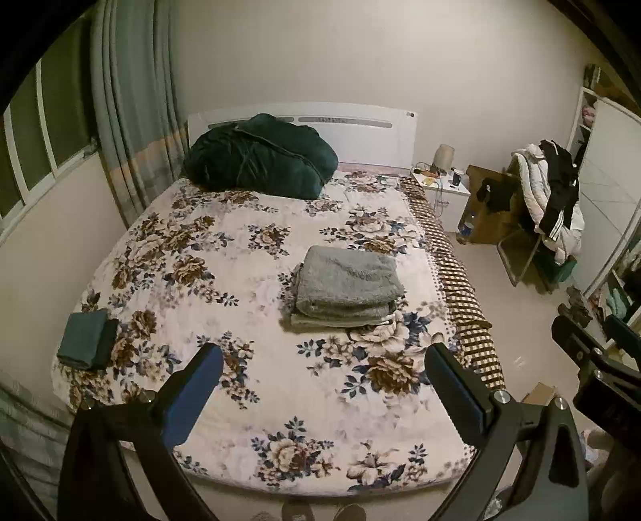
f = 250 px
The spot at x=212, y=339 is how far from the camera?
Approximately 76 centimetres.

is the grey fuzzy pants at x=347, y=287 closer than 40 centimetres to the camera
No.

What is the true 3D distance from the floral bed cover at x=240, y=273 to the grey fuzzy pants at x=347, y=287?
Approximately 48 centimetres.

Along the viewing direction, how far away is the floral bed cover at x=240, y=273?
Approximately 97 centimetres.

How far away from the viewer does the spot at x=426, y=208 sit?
Approximately 142 centimetres.

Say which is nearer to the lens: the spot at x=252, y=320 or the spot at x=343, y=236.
The spot at x=252, y=320.

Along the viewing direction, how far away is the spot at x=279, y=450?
Approximately 55 centimetres.

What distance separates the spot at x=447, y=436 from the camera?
Approximately 55 centimetres.

